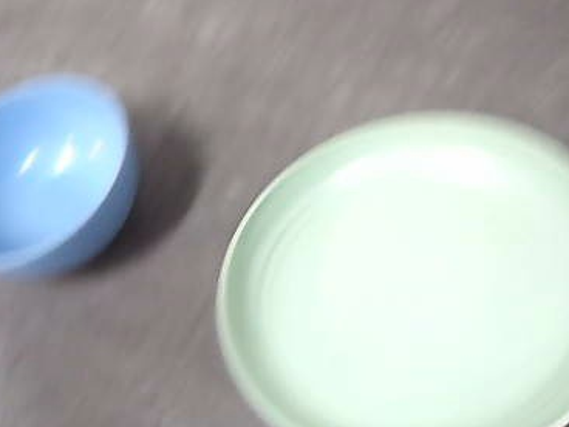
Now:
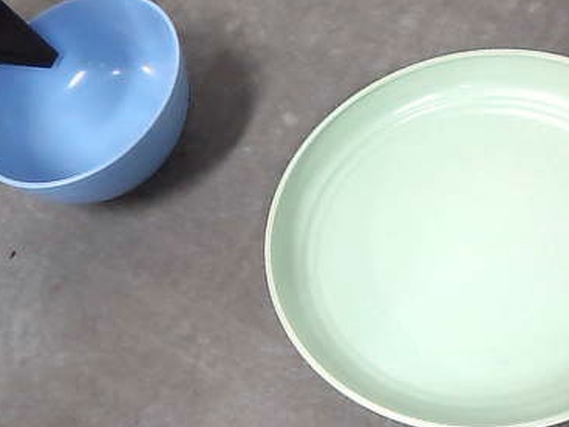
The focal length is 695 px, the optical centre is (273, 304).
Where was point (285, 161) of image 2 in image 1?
[235, 225]
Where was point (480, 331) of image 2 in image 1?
[427, 375]
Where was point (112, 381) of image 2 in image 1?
out of view
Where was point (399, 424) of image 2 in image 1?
out of view
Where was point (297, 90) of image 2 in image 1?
[244, 159]
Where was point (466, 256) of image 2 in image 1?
[409, 304]
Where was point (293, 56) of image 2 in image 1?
[238, 128]
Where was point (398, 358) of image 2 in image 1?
[352, 405]
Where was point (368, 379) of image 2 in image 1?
out of view
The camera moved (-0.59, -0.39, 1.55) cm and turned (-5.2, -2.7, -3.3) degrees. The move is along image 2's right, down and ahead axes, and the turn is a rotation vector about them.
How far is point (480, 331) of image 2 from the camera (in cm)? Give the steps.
Same point in image 1: (427, 375)
Lens distortion: small
With the camera's turn undone = (427, 375) rotated by (5.2, 2.7, 3.3) degrees = (458, 322)
Disparity in x = 458 - 480 = -22 px
Pixels from centre = 458 - 273 = 185 px
Depth = (focal length * move right - pixels from centre * move ahead) / disparity = (695 * (-0.59) - 185 * 1.55) / (-22) = (-410.05 - 286.75) / (-22) = -696.8 / (-22) = 31.7 cm
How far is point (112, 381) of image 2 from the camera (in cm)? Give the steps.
Same point in image 1: out of view, so can't triangulate
Depth by eye ~ 37.3 cm
